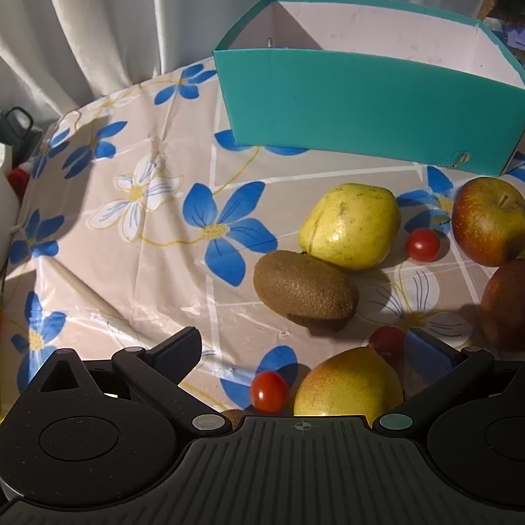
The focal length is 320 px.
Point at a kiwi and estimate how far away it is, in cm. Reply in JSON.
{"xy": [304, 290], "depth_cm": 18.8}
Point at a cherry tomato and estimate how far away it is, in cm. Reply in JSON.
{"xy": [269, 391], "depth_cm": 17.8}
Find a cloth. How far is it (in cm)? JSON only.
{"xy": [148, 219], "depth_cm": 27.0}
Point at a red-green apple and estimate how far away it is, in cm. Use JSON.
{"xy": [491, 215], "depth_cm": 19.4}
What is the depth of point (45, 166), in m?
0.331
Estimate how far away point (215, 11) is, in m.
0.365
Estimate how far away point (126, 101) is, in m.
0.384
